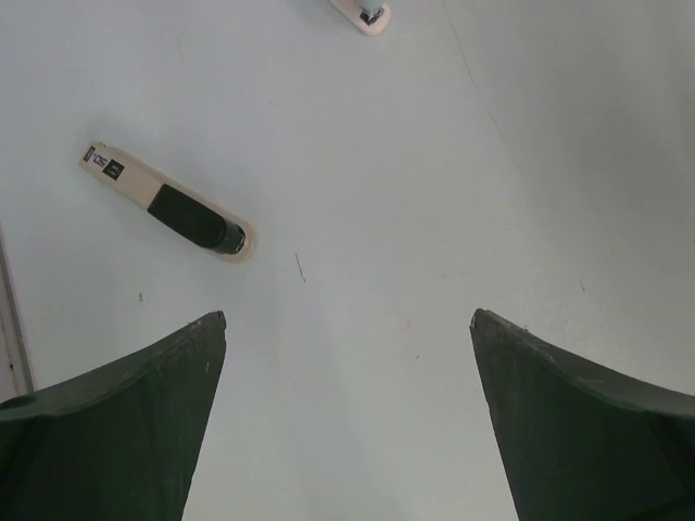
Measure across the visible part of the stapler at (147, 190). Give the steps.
Real size: about 15.8 cm
Edge pixels: (83, 153), (252, 251)
Apparent size = sqrt((252 - 83)^2 + (251 - 153)^2) = 195 px
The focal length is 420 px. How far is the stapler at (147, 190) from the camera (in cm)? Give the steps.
Depth = focal length * real size / apparent size = 420 * 15.8 / 195 = 34.0 cm
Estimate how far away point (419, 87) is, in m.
0.359
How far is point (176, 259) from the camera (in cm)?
35.2
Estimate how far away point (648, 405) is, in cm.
6.9
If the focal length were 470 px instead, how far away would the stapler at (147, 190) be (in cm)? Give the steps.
Depth = focal length * real size / apparent size = 470 * 15.8 / 195 = 38.1 cm
